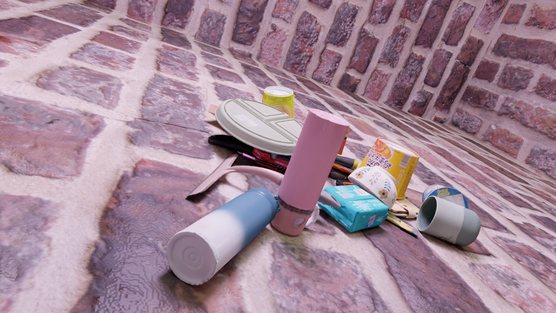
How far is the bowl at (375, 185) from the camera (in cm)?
86.6
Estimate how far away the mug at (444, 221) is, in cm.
87.2
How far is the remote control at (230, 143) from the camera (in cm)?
92.1
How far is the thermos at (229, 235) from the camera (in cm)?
53.8
